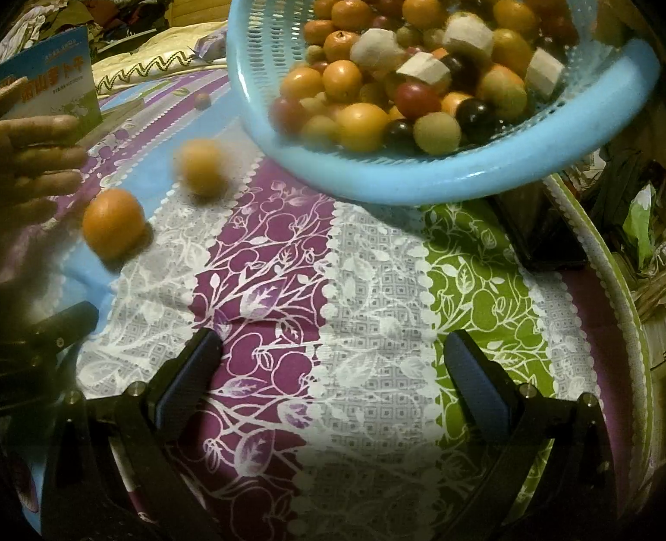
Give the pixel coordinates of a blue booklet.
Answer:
(56, 86)

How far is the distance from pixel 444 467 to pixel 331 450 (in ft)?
0.14

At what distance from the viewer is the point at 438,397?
0.09 metres

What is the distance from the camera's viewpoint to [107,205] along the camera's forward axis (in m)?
0.10

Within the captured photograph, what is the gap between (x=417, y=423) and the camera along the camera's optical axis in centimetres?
8.3

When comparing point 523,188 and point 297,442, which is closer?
point 297,442

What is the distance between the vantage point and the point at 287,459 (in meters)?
0.07

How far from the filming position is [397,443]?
0.258ft

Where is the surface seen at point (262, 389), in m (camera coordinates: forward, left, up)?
(0.089, 0.026, -0.044)

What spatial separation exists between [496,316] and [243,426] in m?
0.12

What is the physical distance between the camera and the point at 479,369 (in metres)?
0.08

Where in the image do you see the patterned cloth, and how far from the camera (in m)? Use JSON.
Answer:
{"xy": [375, 332], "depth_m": 0.106}

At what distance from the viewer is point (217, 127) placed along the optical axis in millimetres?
221

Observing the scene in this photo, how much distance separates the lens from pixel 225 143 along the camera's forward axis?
0.648 feet

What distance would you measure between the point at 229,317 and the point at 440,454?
0.337 feet

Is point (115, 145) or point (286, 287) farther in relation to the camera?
point (115, 145)

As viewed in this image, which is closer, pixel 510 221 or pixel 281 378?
pixel 281 378

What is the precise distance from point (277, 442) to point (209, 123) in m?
0.29

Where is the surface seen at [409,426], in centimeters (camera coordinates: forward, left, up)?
(8.2, -2.8, -5.8)
